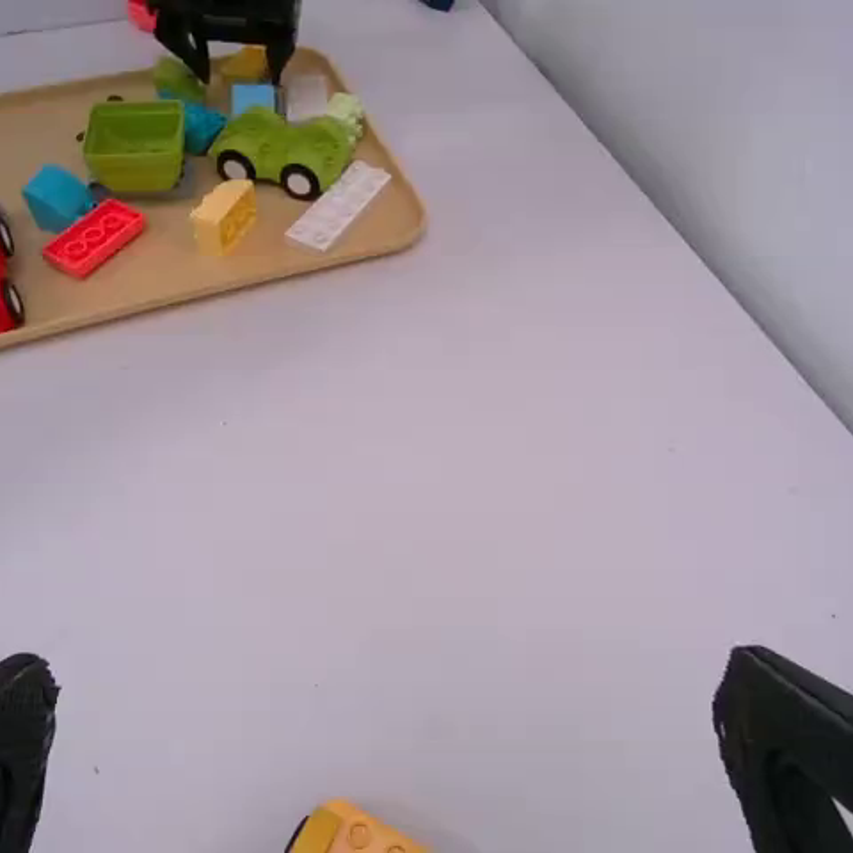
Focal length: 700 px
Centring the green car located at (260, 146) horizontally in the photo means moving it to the right.
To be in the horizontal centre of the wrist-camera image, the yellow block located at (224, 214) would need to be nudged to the right.
